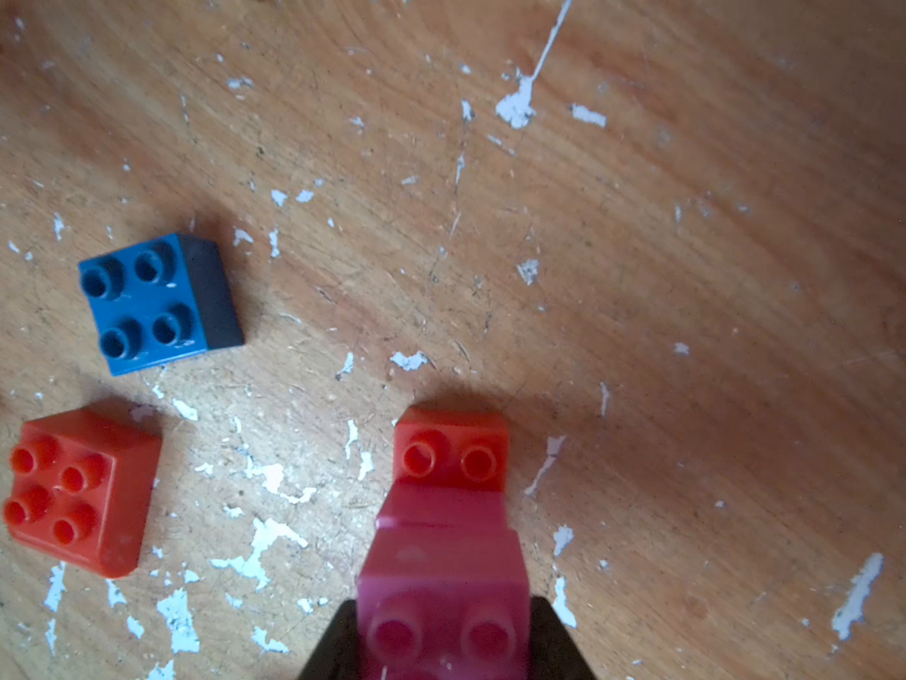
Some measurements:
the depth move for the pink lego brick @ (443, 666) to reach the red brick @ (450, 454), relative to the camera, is farther
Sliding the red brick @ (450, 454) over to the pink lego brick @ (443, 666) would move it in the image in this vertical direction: down.
